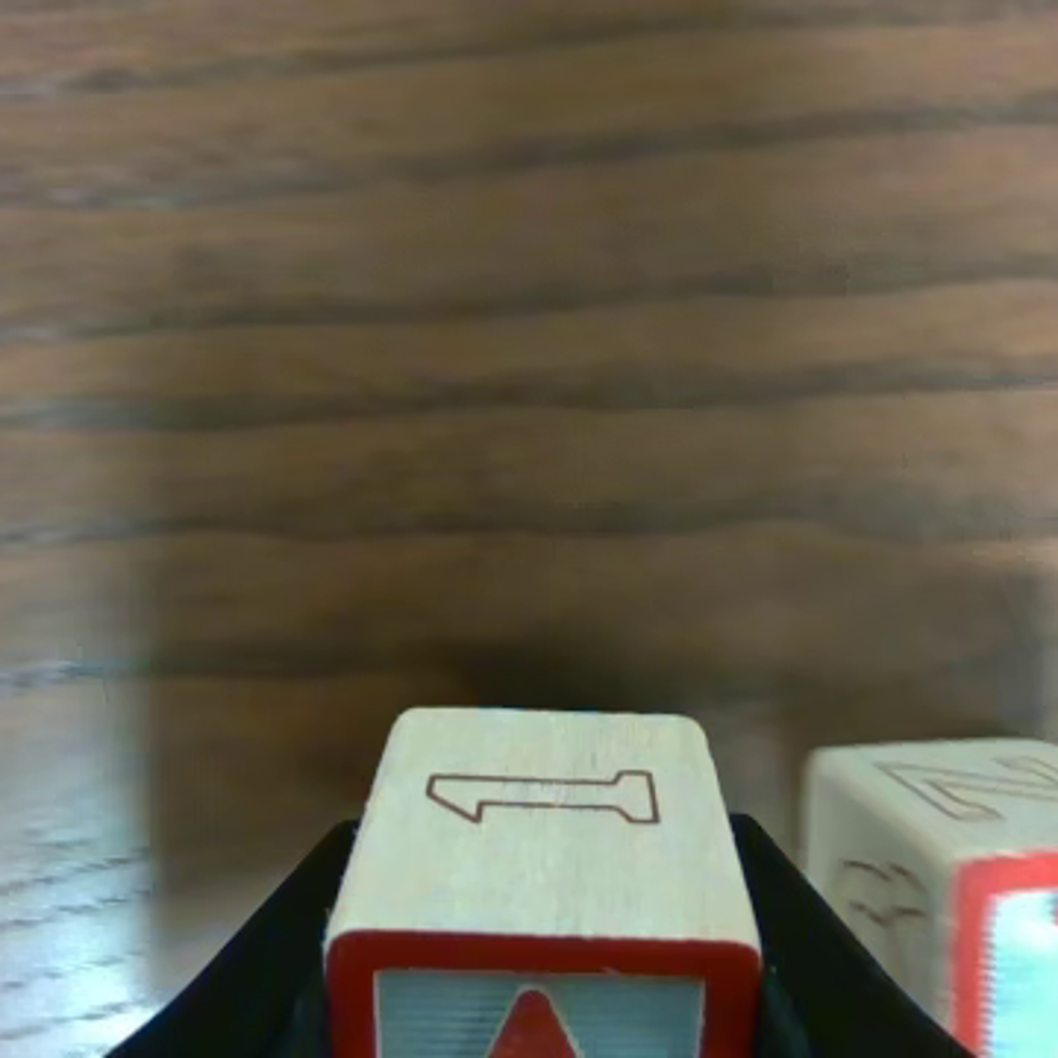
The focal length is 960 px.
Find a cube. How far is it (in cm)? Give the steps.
Pixel: (542, 921)
Opposite edges: (342, 883), (742, 883)
Apparent size = 742 - 342 = 400 px
Real size ≈ 2.9 cm
Depth = focal length × real size / apparent size = 960 × 2.9 / 400 = 7.0 cm
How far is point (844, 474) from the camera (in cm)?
10.8
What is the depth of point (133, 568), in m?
0.099
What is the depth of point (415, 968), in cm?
6.5
